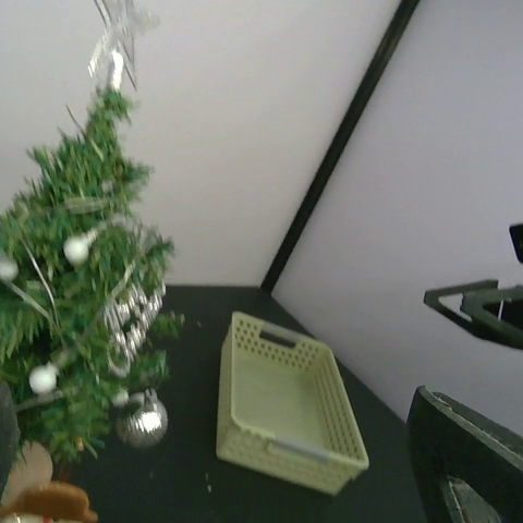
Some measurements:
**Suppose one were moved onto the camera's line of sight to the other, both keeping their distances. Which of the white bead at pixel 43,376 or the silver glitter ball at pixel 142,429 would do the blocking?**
the white bead

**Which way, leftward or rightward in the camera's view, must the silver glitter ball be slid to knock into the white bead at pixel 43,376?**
leftward

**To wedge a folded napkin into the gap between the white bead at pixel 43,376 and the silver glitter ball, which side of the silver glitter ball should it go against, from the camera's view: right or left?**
left

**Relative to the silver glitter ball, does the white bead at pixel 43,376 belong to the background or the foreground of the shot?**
the foreground

